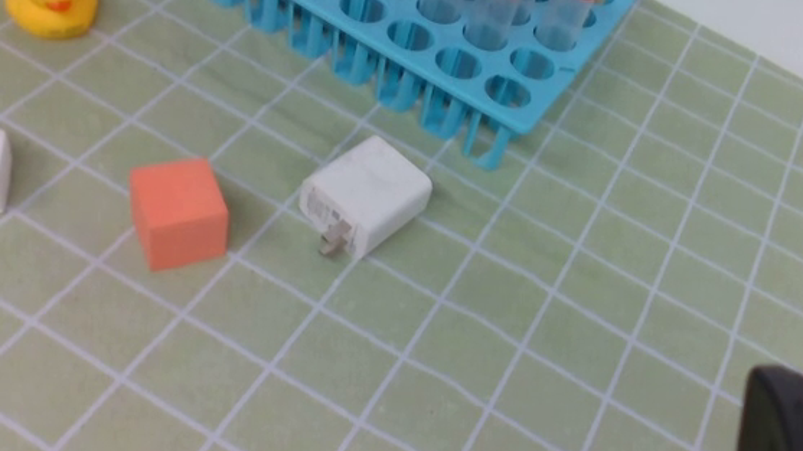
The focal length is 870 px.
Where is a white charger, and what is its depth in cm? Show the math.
Location: (366, 193)
Endpoints: (319, 230), (409, 160)
Span in pixels = √((409 - 319)² + (230 - 160)²) = 114 px
True span ≈ 5.9 cm
Depth = focal length · true span / span in pixels = 870 · 5.9 / 114 = 45.0 cm
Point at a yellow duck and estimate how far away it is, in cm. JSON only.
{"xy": [52, 2], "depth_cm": 47.0}
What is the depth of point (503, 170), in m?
0.505
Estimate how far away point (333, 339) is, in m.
0.411
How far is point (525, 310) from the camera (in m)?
0.448
